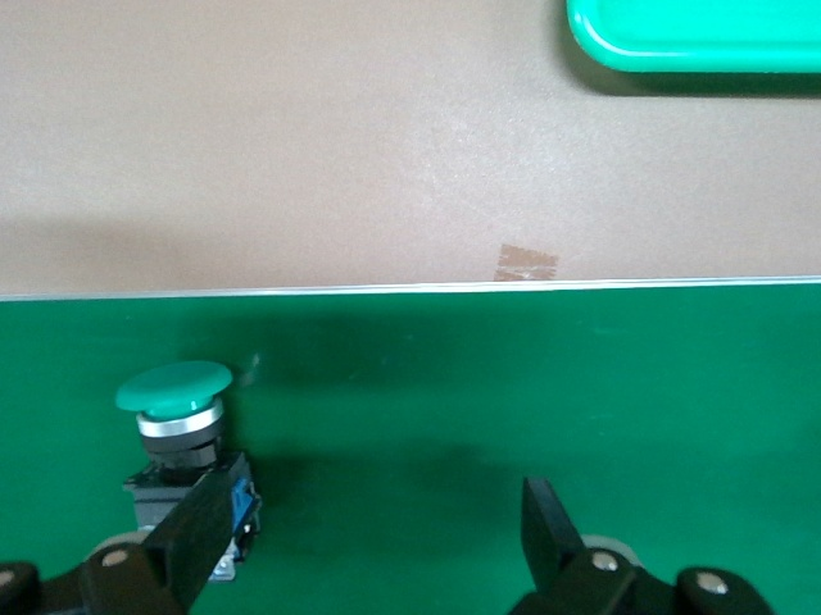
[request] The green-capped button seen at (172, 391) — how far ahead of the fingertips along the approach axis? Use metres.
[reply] 0.019m.
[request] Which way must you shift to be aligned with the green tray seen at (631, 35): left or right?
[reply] Right.
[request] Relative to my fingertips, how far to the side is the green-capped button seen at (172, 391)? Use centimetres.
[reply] 7.7cm left.
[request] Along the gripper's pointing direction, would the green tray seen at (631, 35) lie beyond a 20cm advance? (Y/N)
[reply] N.
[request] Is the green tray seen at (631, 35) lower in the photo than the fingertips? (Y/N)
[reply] N.
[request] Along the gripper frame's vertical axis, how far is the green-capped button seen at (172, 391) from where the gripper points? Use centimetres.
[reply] 2.8cm up.
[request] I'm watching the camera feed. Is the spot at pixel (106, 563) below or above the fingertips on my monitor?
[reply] Below.
